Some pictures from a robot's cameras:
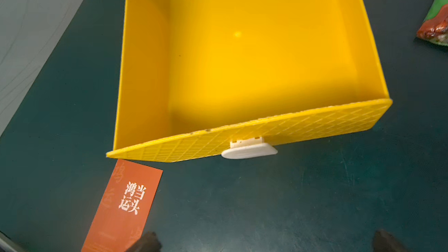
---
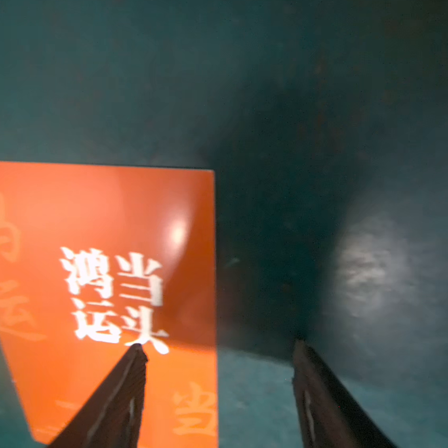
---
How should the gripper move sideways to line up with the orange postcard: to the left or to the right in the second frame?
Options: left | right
left

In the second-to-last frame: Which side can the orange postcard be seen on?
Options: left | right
left

